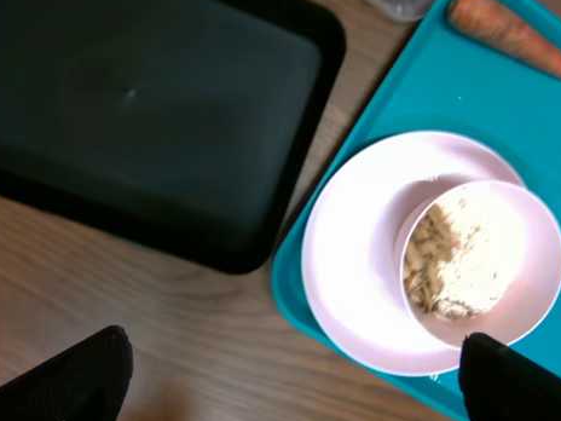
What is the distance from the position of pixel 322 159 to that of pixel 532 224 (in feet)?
0.53

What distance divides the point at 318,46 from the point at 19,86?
21.3 centimetres

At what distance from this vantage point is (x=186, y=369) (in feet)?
1.02

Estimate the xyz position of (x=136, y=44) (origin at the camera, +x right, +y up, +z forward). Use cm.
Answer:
(-10.2, 11.8, 28.1)

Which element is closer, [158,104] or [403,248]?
[403,248]

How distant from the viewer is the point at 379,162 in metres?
0.29

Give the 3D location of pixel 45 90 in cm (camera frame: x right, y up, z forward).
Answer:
(-16.5, 8.5, 28.2)

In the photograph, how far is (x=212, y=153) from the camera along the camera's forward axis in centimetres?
29.2

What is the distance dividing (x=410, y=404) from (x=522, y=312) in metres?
0.12

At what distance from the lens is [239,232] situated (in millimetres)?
299

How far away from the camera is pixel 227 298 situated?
0.31m

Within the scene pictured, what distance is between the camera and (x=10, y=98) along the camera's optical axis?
281 mm

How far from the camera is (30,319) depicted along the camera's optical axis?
0.981ft

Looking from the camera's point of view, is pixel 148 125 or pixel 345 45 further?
pixel 148 125

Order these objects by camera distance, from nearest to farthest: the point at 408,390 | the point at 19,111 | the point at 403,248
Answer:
1. the point at 403,248
2. the point at 19,111
3. the point at 408,390

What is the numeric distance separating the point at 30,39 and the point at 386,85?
252mm

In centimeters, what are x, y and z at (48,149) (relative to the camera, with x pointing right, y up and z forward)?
(-16.5, 4.4, 28.6)

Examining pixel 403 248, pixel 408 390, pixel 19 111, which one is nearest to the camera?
pixel 403 248

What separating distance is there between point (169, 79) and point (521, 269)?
299 millimetres

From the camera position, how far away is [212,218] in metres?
0.30

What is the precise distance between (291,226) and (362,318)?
0.303 ft

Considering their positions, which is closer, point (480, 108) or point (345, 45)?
point (345, 45)

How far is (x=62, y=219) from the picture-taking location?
293 millimetres
